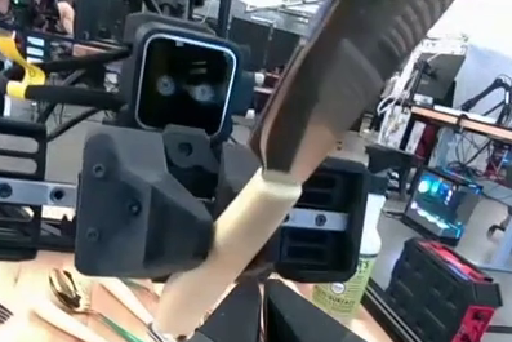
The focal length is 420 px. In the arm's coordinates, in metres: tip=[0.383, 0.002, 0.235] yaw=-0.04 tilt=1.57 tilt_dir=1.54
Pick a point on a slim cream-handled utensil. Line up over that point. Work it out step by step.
Slim cream-handled utensil: at (368, 29)
Where the gripper would land: (265, 296)
Offset right in the image ≈ 0.002 m
Offset up in the image ≈ -0.023 m (as if seen from straight overhead; perspective puts the point's pixel above the landing spot)
Image right, in the arm's axes = (cos(yaw), sin(yaw)) = (cos(-0.04), sin(-0.04)) = (0.999, -0.040)
Image up, in the arm's axes = (-sin(yaw), cos(yaw)) = (0.040, 0.999)
Move = offset right * image right + offset up * image up = 0.002 * (0.999, -0.040) + (-0.023) * (0.040, 0.999) = (0.001, -0.023) m
New position = tip + move = (0.383, 0.002) + (0.001, -0.023) = (0.384, -0.021) m
Length of the move = sqrt(0.001^2 + (-0.023)^2) = 0.023 m
Already lined up (within 0.02 m)? 0.023 >= 0.02, so no
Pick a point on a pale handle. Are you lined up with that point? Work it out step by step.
Pale handle: at (52, 315)
Where the gripper would land: (265, 296)
Offset right in the image ≈ -0.169 m
Offset up in the image ≈ 0.312 m (as if seen from straight overhead; perspective puts the point's pixel below the landing spot)
Image right, in the arm's axes = (cos(yaw), sin(yaw)) = (cos(-0.04), sin(-0.04)) = (0.999, -0.040)
Image up, in the arm's axes = (-sin(yaw), cos(yaw)) = (0.040, 0.999)
Move = offset right * image right + offset up * image up = -0.169 * (0.999, -0.040) + 0.312 * (0.040, 0.999) = (-0.156, 0.318) m
New position = tip + move = (0.383, 0.002) + (-0.156, 0.318) = (0.227, 0.320) m
Length of the move = sqrt((-0.156)^2 + 0.318^2) = 0.354 m
Lined up (within 0.02 m)? 0.354 >= 0.02, so no
